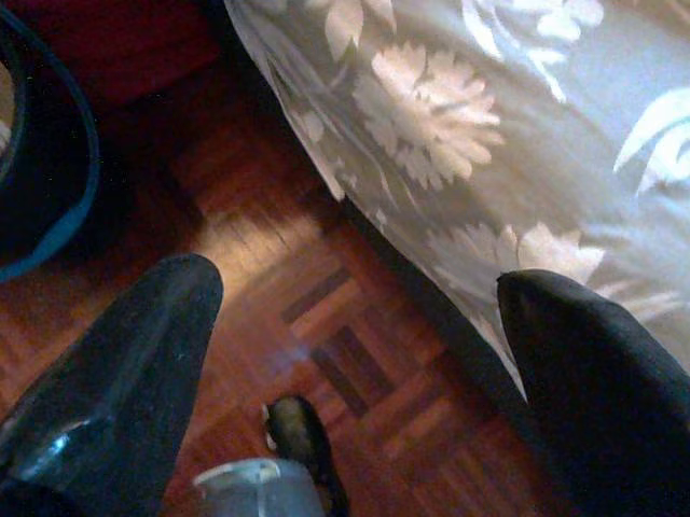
What is the distance between the reddish-brown parquet wood floor at pixel [314, 324] and point [422, 465], measured point to point? No need to be exact.
27 cm
Give me the range from the camera to the reddish-brown parquet wood floor at pixel [314, 324]. No need to be exact.
67 cm
Compare point [463, 57] with point [344, 371]: which one is closer to the camera?
point [463, 57]
